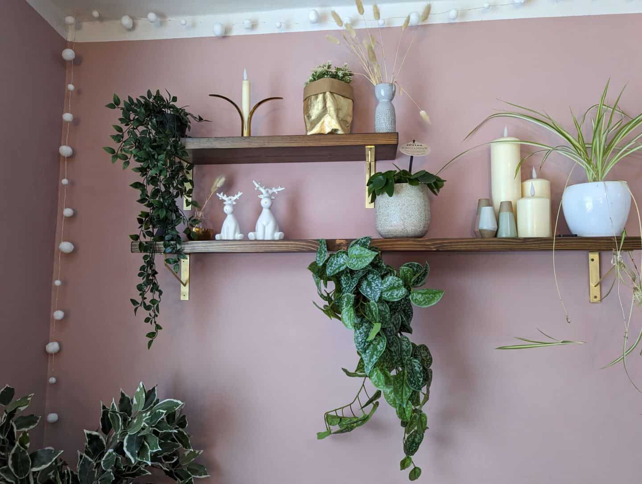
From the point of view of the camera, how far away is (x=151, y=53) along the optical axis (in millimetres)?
1544

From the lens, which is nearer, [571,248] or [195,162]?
[571,248]

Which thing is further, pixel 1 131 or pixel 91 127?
pixel 91 127

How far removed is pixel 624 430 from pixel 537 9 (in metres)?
1.31

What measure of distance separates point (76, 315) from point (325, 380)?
0.85 m

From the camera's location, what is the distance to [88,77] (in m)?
1.55

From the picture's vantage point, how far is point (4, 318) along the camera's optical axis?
1310 mm

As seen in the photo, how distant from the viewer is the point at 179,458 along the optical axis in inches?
52.4

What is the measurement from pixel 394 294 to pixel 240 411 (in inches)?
26.5

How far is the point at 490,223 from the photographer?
129 cm

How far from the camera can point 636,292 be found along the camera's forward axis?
1.23 metres

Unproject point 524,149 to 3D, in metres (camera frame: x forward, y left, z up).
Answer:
(1.42, -0.64, 0.29)

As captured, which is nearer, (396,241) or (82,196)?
(396,241)

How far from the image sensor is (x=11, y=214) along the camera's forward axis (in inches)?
52.4

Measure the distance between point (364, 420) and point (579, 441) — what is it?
2.16ft

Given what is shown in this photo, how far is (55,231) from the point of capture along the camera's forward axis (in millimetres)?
1498

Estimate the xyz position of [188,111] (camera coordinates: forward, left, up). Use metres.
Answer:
(1.50, 0.44, 0.44)

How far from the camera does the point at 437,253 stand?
1387 millimetres

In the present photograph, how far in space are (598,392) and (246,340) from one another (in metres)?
1.07

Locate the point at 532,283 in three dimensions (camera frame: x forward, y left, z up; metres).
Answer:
(1.37, -0.64, -0.13)

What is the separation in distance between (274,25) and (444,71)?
1.93 feet
